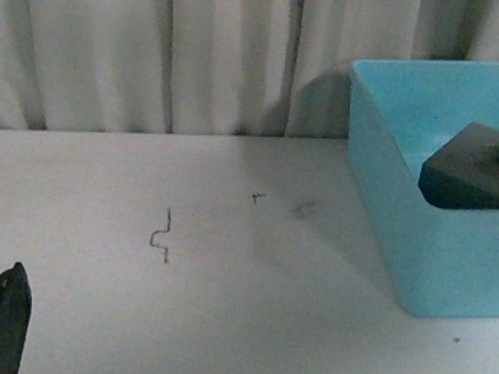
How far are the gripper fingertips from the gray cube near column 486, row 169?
about 403 mm
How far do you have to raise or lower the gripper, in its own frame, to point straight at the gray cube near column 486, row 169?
down 171 mm
